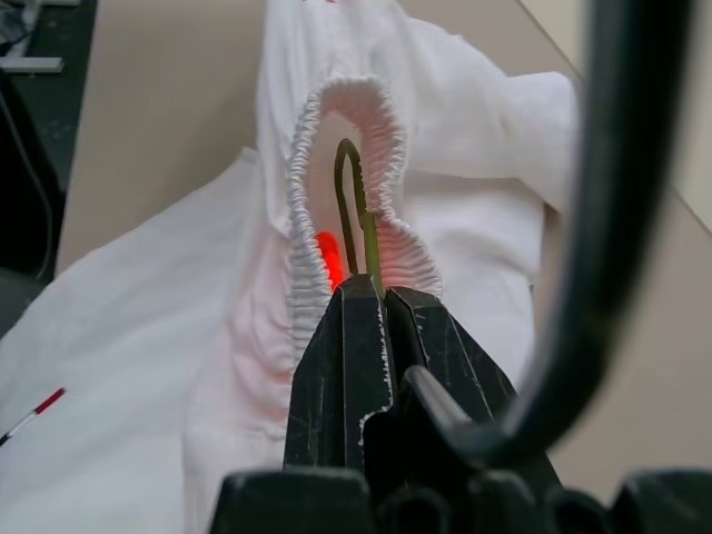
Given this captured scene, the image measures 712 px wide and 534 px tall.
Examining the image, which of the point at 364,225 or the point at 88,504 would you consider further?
the point at 88,504

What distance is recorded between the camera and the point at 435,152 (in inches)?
8.55

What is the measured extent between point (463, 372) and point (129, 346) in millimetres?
195

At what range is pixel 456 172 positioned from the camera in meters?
0.226

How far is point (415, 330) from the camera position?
0.234 feet

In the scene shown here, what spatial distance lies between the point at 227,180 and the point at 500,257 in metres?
0.169

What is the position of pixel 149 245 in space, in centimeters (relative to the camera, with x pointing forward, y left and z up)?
(25.0, 11.4, 1.2)

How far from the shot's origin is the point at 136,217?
0.833 ft

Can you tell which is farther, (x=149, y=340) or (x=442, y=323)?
(x=149, y=340)

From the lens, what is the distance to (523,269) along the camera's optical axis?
0.244 meters

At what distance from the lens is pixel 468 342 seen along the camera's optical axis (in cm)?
7.1

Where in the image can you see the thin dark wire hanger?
[354, 228]

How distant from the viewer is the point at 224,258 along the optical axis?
250mm

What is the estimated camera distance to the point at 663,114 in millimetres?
99

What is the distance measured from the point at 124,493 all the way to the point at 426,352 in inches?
6.64

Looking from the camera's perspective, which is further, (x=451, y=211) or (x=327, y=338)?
(x=451, y=211)

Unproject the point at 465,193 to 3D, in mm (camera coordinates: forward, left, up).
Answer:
(226, -60, 38)
